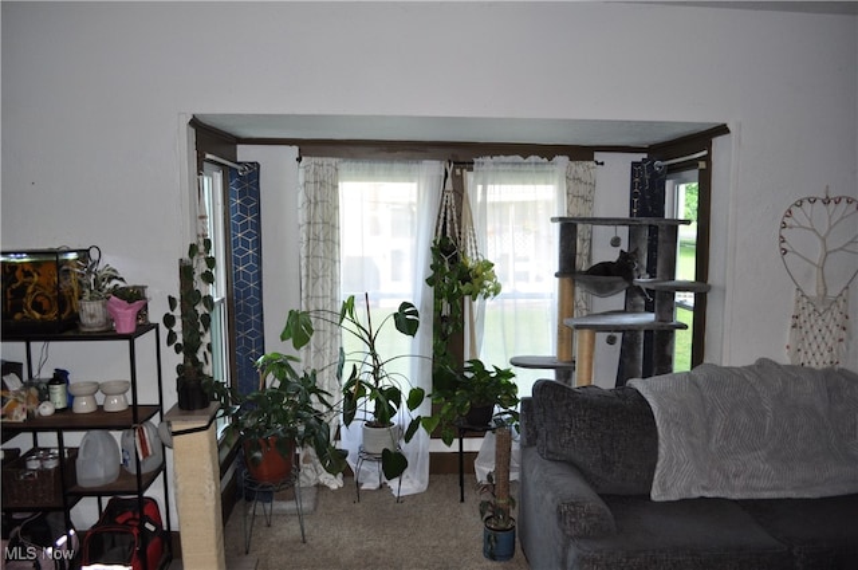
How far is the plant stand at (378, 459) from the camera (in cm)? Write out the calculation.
Opposite edges: (360, 445), (359, 502)
True span ≈ 33.3 cm
Span in the image = √((360 − 359)² + (502 − 445)²) = 57 px
Focal length ≈ 630 px
Depth = focal length × true span ÷ span in the image = 630 × 33.3 ÷ 57 = 368.1 cm
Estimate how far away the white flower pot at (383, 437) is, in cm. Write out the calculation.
Opposite edges: (362, 439), (401, 439)
True span ≈ 22.5 cm
Span in the image = 401 − 362 = 39 px
Depth = focal length × true span ÷ span in the image = 630 × 22.5 ÷ 39 = 363.5 cm
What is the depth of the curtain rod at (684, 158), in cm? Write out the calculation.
Opposite edges: (653, 165), (707, 153)
True span ≈ 31.7 cm
Span in the image = √((707 − 653)² + (165 − 153)²) = 55 px
Depth = focal length × true span ÷ span in the image = 630 × 31.7 ÷ 55 = 363.1 cm
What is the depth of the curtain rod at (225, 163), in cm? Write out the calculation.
Opposite edges: (204, 157), (257, 168)
True span ≈ 29.9 cm
Span in the image = √((257 − 204)² + (168 − 157)²) = 54 px
Depth = focal length × true span ÷ span in the image = 630 × 29.9 ÷ 54 = 348.8 cm
